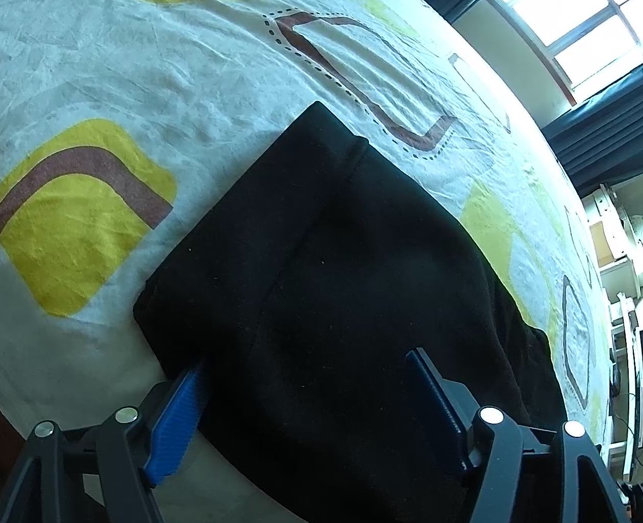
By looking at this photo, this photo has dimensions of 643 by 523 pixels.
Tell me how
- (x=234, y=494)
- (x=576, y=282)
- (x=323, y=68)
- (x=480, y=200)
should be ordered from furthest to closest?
(x=576, y=282)
(x=480, y=200)
(x=323, y=68)
(x=234, y=494)

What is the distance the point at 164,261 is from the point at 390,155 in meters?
0.19

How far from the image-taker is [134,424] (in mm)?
61

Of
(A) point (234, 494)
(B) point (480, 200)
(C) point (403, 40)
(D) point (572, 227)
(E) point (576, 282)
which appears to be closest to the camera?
(A) point (234, 494)

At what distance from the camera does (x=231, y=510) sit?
0.10 metres

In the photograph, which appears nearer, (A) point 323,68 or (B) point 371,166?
(B) point 371,166

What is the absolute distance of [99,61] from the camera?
4.83 inches

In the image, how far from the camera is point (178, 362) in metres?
0.10

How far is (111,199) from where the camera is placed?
0.11 meters

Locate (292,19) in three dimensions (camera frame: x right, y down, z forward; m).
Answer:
(-0.026, -0.249, 0.252)

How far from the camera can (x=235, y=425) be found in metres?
0.10

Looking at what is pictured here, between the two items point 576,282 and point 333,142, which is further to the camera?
point 576,282

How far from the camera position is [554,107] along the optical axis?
209.3 centimetres

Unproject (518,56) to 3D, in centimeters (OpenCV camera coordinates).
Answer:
(180.0, -186.8, 196.4)

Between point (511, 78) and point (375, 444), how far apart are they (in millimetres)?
3213

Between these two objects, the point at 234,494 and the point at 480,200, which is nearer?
the point at 234,494

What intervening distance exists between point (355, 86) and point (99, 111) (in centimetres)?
21.2

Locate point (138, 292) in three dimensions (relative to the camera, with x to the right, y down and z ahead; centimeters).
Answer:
(-7.0, 1.1, 10.5)

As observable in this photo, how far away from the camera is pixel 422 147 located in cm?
27.3

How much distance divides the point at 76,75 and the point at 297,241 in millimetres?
162

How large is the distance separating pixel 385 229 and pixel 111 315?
134 millimetres

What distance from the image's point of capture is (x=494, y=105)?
2.069 feet

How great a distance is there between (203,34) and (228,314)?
8.16 inches
